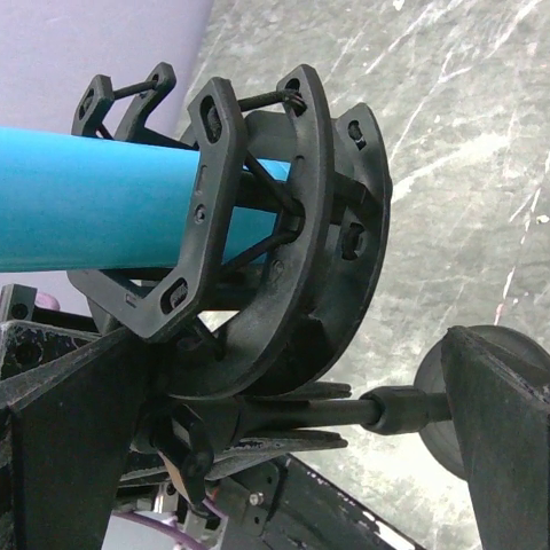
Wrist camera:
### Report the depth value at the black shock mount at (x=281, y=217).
About 10.9 cm.

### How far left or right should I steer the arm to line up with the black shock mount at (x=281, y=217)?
0.2 cm left.

